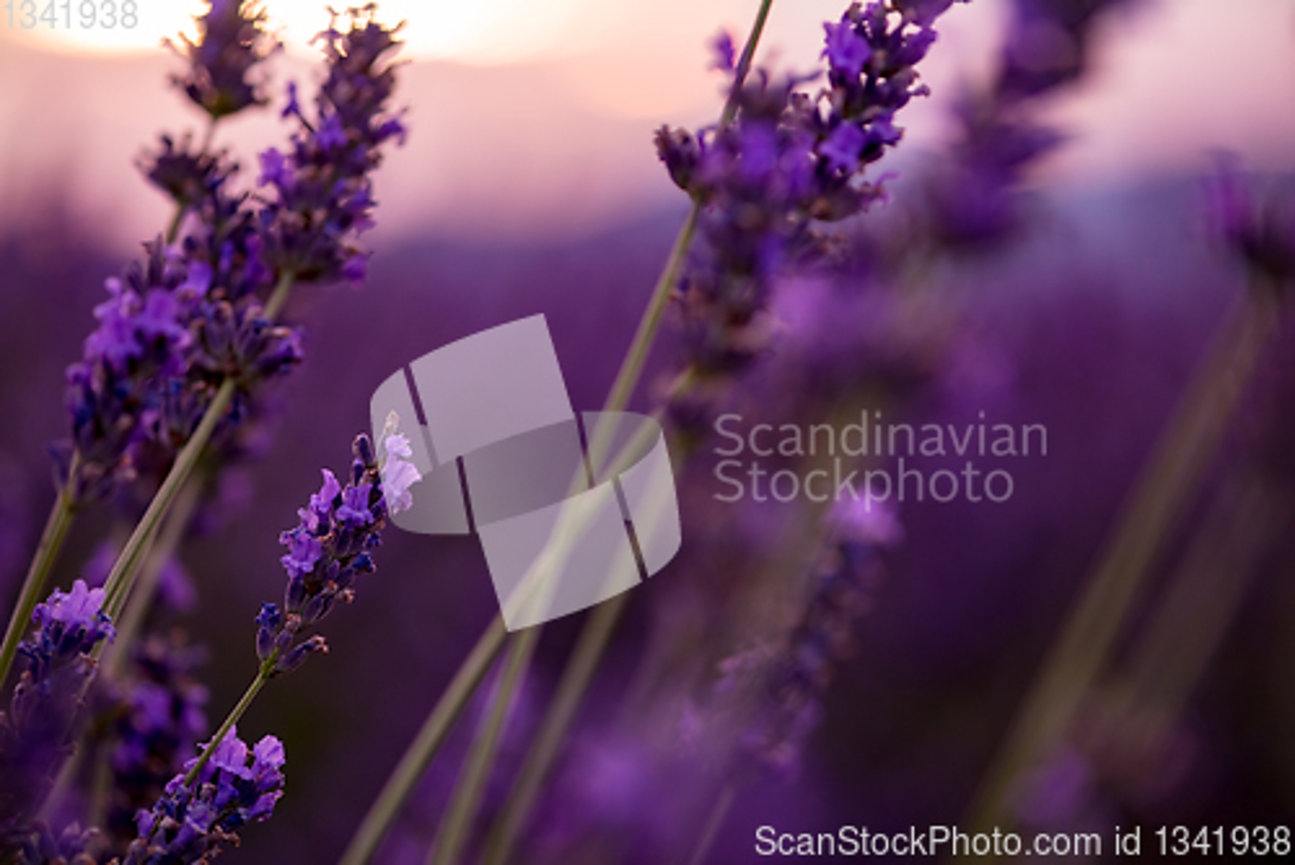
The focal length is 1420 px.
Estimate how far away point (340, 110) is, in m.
0.233
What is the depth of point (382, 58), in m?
0.235
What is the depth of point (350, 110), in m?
0.232
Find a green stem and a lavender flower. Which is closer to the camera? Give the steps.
Green stem: at (1127, 558), depth ~ 37.9 cm
Lavender flower: at (806, 646), depth ~ 31.4 cm
Comparison: 31.4 < 37.9
Closer to the camera: lavender flower
